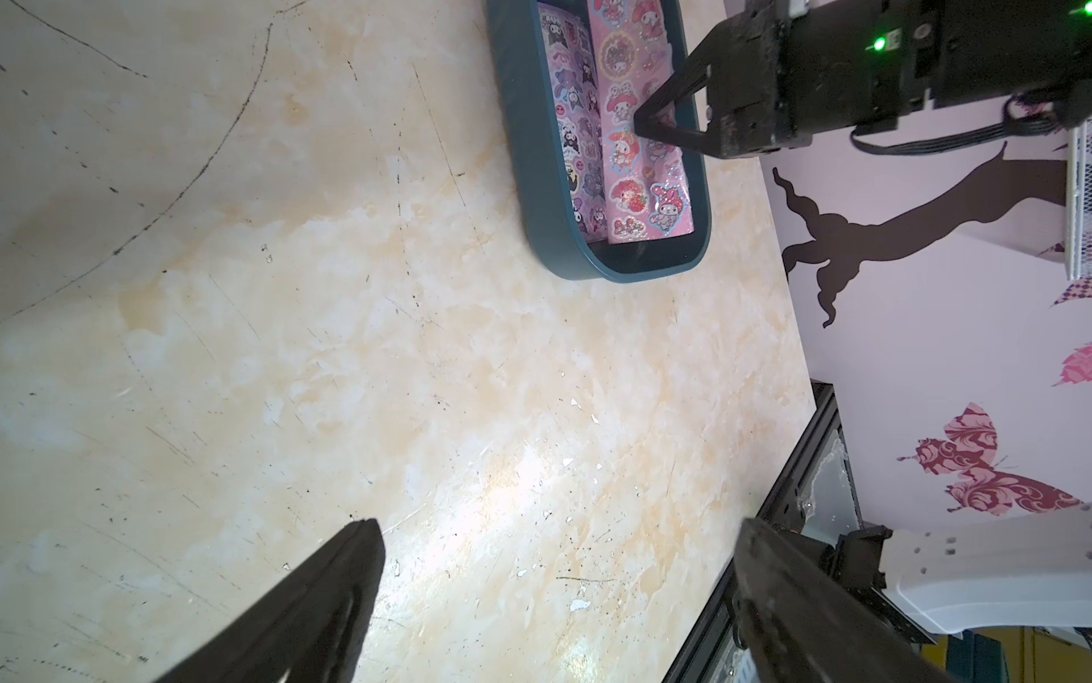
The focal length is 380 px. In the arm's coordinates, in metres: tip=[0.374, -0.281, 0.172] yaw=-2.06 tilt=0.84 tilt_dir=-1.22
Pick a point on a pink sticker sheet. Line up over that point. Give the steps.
Pink sticker sheet: pixel (646, 186)
Going straight down, the gripper lands at: (387, 450)
Offset right in the image: about 0.166 m
Offset up in the image: about 0.174 m
Image right, in the arm's axes = (cos(yaw), sin(yaw)) = (cos(-2.06), sin(-2.06)) = (-0.470, -0.883)
Image up, in the arm's axes = (-sin(yaw), cos(yaw)) = (0.883, -0.470)
Move = offset right * image right + offset up * image up = 0.166 * (-0.470, -0.883) + 0.174 * (0.883, -0.470) = (0.076, -0.228) m
New position = tip + move = (0.374, -0.281) + (0.076, -0.228) = (0.450, -0.509) m
Distance to move = sqrt(0.076^2 + (-0.228)^2) = 0.240 m
Lined up before the move (within 0.02 m)? 0.240 >= 0.02, so no
